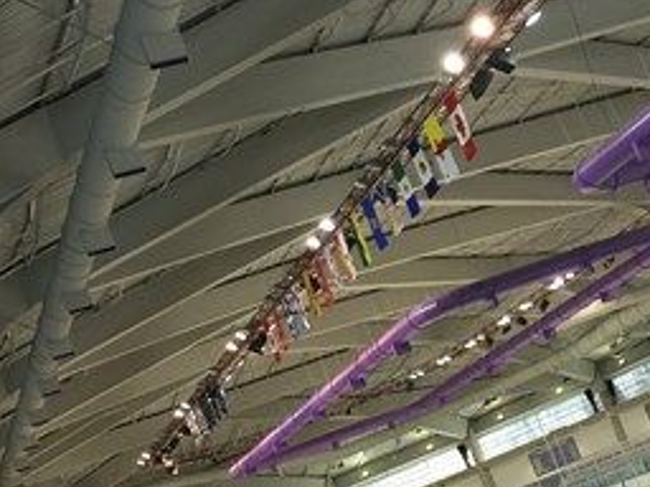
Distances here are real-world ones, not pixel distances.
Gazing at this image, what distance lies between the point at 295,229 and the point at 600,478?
76.4 ft

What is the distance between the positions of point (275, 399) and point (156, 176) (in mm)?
37617

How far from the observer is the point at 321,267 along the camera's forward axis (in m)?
26.4

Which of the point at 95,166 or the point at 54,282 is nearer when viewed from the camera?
the point at 95,166

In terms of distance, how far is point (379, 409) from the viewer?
69.8m

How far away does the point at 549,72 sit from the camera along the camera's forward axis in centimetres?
2482

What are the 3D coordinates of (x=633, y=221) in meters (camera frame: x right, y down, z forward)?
(10.82, -0.77, 46.78)

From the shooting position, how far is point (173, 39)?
13482mm

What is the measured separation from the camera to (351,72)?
21350 millimetres

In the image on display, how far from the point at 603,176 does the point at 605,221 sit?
23011 millimetres

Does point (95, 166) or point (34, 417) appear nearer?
point (95, 166)

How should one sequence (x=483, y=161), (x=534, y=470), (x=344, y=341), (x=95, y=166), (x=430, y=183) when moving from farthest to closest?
(x=534, y=470) → (x=344, y=341) → (x=483, y=161) → (x=430, y=183) → (x=95, y=166)

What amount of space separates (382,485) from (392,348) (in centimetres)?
3933

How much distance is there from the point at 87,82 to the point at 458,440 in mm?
59933

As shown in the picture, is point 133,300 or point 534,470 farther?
point 534,470

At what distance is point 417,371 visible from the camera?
58763mm

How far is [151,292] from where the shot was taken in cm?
3068

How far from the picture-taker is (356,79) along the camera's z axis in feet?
70.0

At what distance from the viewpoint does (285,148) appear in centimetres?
2391

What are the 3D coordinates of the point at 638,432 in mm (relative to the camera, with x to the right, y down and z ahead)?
(16353, 9836, 68768)

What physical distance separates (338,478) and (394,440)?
4.69 meters

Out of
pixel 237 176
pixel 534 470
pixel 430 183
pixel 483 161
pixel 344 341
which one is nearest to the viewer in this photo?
pixel 430 183

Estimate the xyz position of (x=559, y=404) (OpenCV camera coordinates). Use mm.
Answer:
(13123, 8991, 74177)
